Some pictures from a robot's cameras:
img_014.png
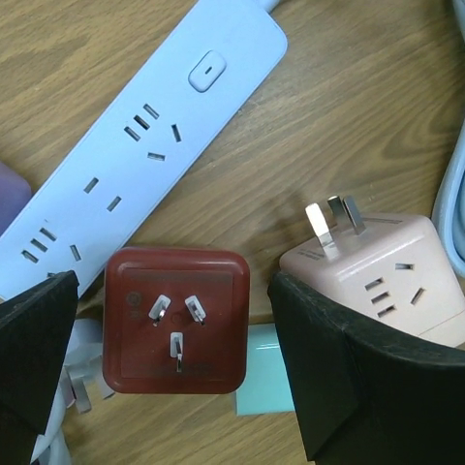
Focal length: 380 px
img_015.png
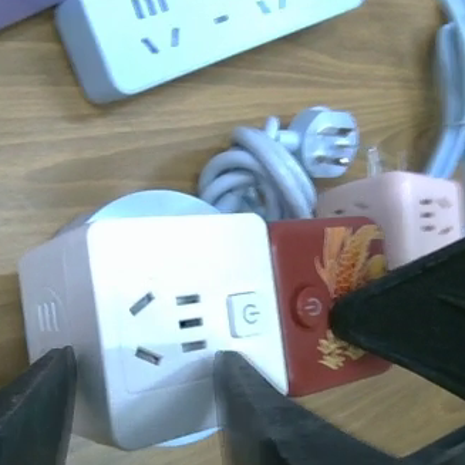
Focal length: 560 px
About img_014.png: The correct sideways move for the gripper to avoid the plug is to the left.
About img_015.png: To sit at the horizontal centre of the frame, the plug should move right.
